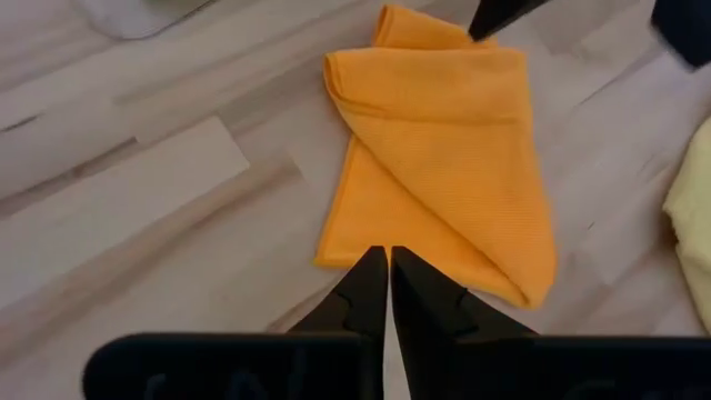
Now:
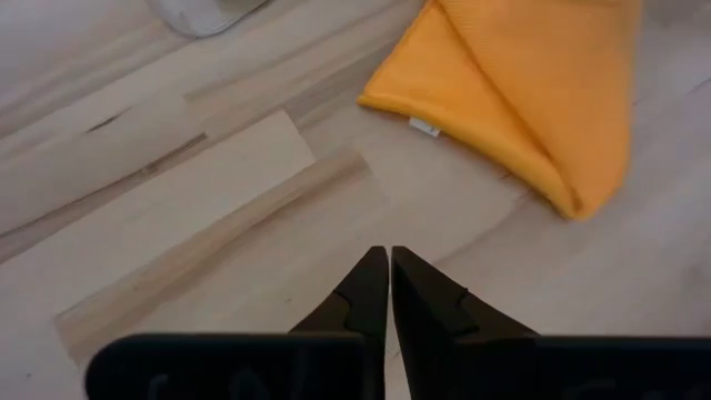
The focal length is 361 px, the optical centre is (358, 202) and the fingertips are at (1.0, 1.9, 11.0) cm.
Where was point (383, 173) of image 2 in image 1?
[315, 178]
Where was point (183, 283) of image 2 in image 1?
[116, 287]
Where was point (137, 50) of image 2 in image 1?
[57, 49]
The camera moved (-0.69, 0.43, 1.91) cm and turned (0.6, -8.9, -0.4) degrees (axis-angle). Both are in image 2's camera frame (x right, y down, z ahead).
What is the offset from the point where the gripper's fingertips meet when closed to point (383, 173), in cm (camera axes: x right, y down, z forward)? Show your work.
Match in image 1: (315, 178)
Lens distortion: small
With the camera's turn undone = (315, 178) rotated by (-0.6, 8.9, 0.4) degrees = (371, 182)
Disparity in x = 371 - 383 = -12 px
Pixels from centre = 371 - 358 = 13 px
Depth = (focal length × move right - pixels from centre × move ahead) / disparity = (361 × (-0.69) - 13 × 1.91) / (-12) = (-249.09 - 24.83) / (-12) = -273.92 / (-12) = 22.8 cm
Right of the camera = (x - centre x) × depth / focal length = (383 - 358) × 22.8 / 361 = 1.6 cm
Down from the camera = (y - centre y) × depth / focal length = (173 - 202) × 22.8 / 361 = -1.8 cm
Offset = (right, down, depth) - fingertips = (1.6, -1.8, 22.8) - (1.0, 1.9, 11.0) = (0.6, -3.7, 11.8) cm
Would the fingertips close on that exact spot? no
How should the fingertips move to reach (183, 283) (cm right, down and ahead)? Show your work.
Match in image 1: (116, 287)
Lens distortion: small
With the camera's turn undone = (116, 287) rotated by (-0.6, 8.9, 0.4) degrees = (189, 282)
Disparity in x = 189 - 183 = 6 px, too small to triangulate
Estimated depth ≈ 21.0 cm
Right of the camera = (x - centre x) × depth / focal length = (183 - 358) × 21.0 / 361 = -10.2 cm
Down from the camera = (y - centre y) × depth / focal length = (283 - 202) × 21.0 / 361 = 4.7 cm
Offset = (right, down, depth) - fingertips = (-10.2, 4.7, 21.0) - (1.0, 1.9, 11.0) = (-11.2, 2.8, 10.0) cm
Would the fingertips close on that exact spot? no
